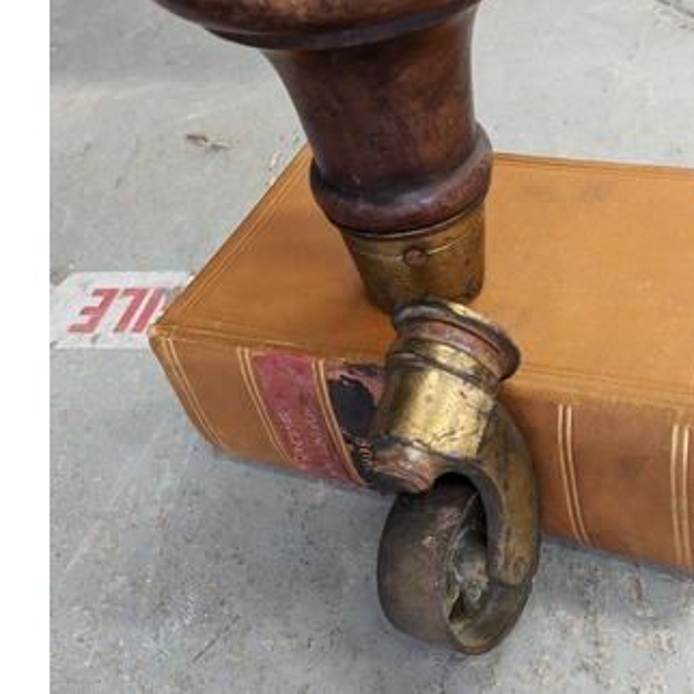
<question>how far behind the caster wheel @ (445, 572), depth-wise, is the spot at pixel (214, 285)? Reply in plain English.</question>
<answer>It's 0.121 meters deeper.</answer>
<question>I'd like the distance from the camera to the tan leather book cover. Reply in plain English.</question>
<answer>It's roughly 0.669 meters from the lens.</answer>
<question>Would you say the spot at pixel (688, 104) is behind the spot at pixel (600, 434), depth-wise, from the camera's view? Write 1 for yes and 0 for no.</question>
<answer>1</answer>
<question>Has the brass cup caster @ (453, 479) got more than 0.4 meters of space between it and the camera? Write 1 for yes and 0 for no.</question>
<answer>1</answer>
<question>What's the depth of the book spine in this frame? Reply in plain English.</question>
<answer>The camera is 0.643 meters from the book spine.</answer>
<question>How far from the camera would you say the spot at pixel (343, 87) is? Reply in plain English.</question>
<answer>It's about 0.582 meters away.</answer>
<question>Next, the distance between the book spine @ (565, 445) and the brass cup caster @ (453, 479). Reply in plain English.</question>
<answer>Around 0.047 meters.</answer>
